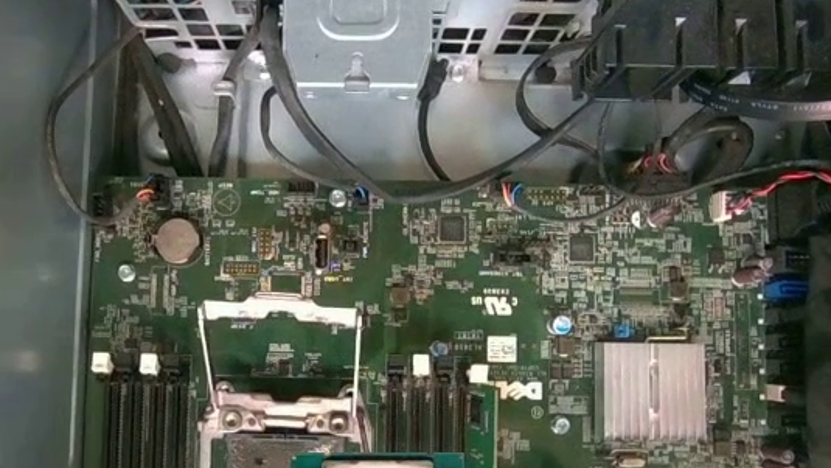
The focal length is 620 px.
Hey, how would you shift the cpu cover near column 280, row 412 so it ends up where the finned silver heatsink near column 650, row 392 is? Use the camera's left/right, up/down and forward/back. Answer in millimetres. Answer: 157 millimetres to the right, then 9 millimetres up, then 3 millimetres back.
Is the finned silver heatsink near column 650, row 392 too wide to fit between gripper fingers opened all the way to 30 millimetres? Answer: Yes.
